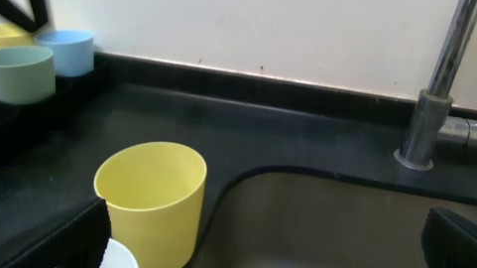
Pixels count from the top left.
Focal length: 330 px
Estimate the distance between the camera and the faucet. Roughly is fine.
Approximately 38 centimetres
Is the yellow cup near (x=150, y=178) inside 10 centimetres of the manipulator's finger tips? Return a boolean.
False
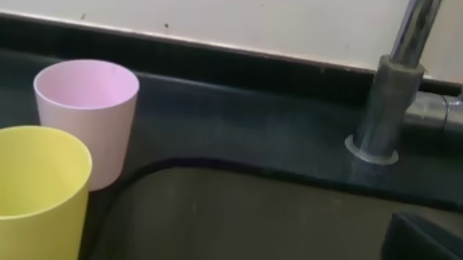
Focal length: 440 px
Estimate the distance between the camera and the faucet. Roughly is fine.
Approximately 38 centimetres
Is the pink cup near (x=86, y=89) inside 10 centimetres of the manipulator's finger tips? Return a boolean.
False
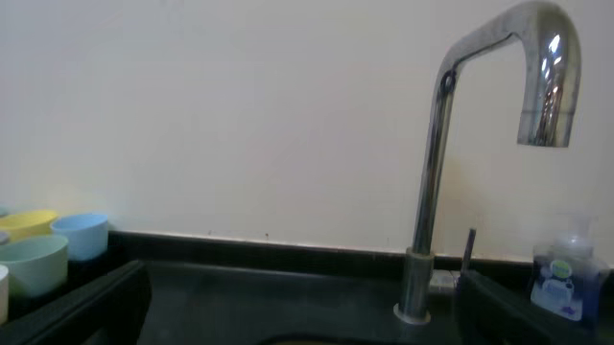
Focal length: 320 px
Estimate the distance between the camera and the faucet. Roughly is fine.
Approximately 18 centimetres
